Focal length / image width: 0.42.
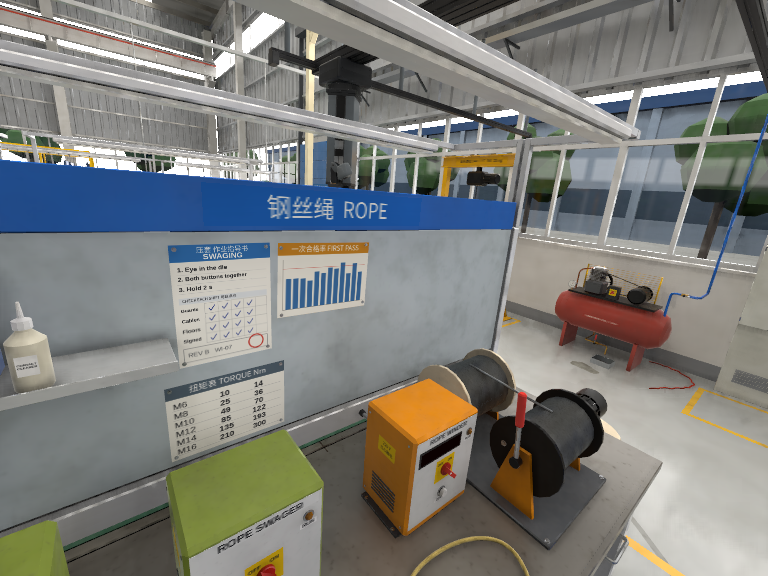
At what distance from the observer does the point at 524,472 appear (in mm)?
961

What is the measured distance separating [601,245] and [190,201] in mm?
5065

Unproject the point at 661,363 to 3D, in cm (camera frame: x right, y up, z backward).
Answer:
(336.2, -91.5, -409.7)

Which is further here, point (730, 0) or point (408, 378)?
point (730, 0)

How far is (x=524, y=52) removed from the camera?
16.600ft

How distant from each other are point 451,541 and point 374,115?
8473 millimetres

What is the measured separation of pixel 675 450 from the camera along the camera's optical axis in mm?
2592

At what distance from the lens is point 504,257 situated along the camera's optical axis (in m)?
1.583

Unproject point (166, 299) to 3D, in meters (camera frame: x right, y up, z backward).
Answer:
(-0.490, -0.026, -0.762)

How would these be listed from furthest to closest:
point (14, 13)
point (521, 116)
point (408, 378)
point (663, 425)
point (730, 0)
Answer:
1. point (14, 13)
2. point (521, 116)
3. point (730, 0)
4. point (663, 425)
5. point (408, 378)

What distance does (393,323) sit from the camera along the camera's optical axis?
1234 millimetres

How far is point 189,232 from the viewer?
2.481 ft

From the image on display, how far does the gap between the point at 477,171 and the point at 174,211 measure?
15.899 ft

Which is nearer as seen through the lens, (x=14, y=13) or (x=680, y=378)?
(x=680, y=378)

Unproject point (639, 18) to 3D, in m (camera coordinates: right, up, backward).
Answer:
(3.004, 3.168, -3.976)

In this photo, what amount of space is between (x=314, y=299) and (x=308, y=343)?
13.9 cm

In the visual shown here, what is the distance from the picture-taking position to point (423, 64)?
0.553m

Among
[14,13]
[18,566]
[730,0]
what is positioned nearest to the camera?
[18,566]

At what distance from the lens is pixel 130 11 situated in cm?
1515.8

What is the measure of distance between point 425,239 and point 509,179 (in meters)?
4.888

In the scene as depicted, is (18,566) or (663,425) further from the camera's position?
(663,425)

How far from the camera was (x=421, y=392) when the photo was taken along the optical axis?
1012mm

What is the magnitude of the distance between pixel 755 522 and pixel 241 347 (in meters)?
3.093
